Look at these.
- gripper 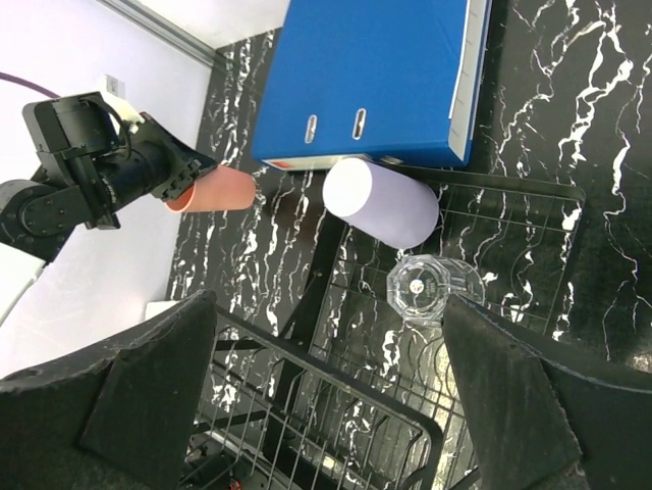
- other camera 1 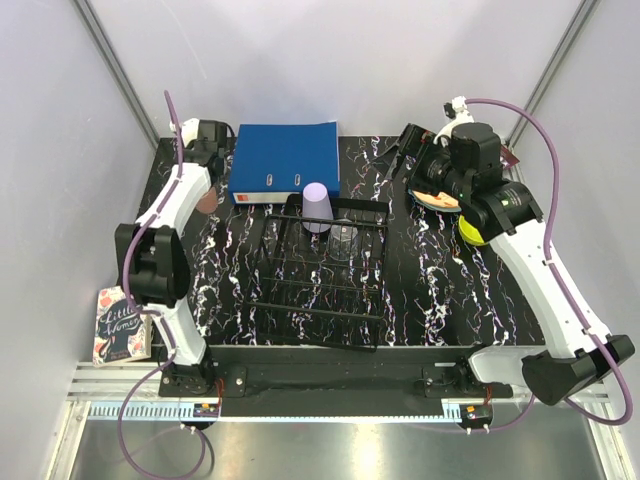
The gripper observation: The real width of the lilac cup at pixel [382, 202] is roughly 7.0 cm.
